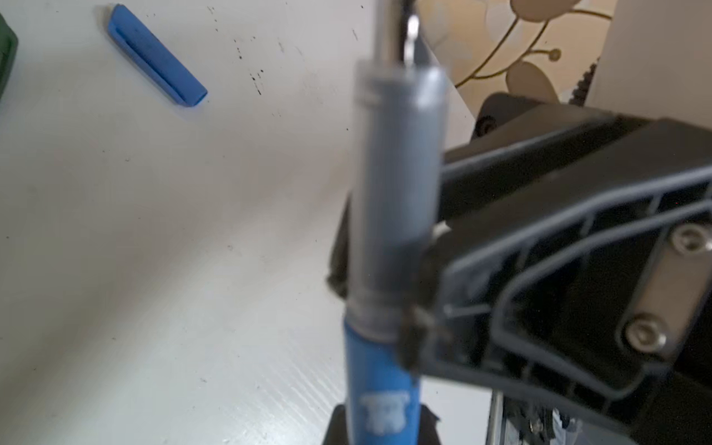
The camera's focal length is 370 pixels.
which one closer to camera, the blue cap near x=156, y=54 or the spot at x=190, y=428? the spot at x=190, y=428
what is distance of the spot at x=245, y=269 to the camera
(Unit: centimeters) around 21.5 cm
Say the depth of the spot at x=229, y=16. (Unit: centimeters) around 27.4 cm
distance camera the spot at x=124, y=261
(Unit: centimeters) around 17.7 cm
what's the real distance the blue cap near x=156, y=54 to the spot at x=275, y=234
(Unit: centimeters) around 11.4 cm
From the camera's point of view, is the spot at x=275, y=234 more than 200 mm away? yep
